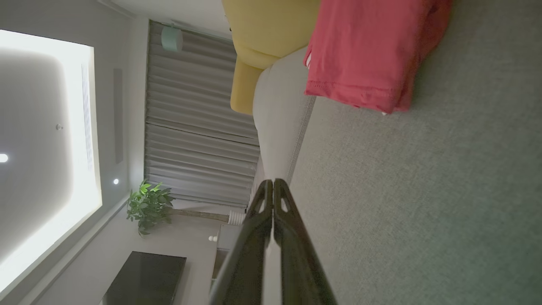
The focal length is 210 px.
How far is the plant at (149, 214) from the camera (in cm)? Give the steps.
Physical size ≈ 72.3 cm
Opposite edges: (147, 234), (152, 188)
Size in the image = √((152 - 147)² + (234 - 188)²) = 46 px
Depth = focal length · physical size / size in the image = 210 · 72.3 / 46 = 330.1 cm
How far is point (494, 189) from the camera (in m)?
0.10
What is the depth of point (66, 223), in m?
2.65
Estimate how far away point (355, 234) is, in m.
0.19
